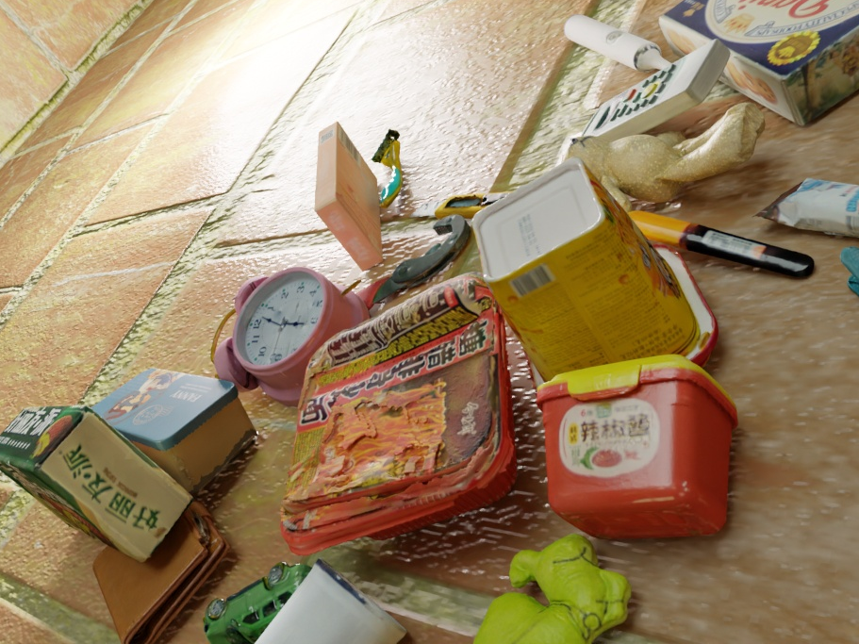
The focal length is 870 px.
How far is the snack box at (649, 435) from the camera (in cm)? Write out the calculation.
Edges: (542, 423), (737, 423)
Real size across the view ≈ 10.2 cm
Apparent size = 737 − 542 = 195 px
Depth = focal length × real size / apparent size = 870 × 10.2 / 195 = 45.5 cm
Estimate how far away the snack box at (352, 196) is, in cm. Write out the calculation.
Edges: (340, 125), (349, 254)
Real size across the view ≈ 12.8 cm
Apparent size = √((349 − 340)² + (254 − 125)²) = 129 px
Depth = focal length × real size / apparent size = 870 × 12.8 / 129 = 86.3 cm
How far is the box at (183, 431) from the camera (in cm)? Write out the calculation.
Edges: (137, 374), (234, 458)
Real size across the view ≈ 11.3 cm
Apparent size = √((234 − 137)² + (458 − 374)²) = 128 px
Depth = focal length × real size / apparent size = 870 × 11.3 / 128 = 76.8 cm
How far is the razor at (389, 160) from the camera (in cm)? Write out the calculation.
Edges: (387, 132), (392, 202)
Real size across the view ≈ 7.3 cm
Apparent size = √((392 − 387)² + (202 − 132)²) = 70 px
Depth = focal length × real size / apparent size = 870 × 7.3 / 70 = 90.7 cm
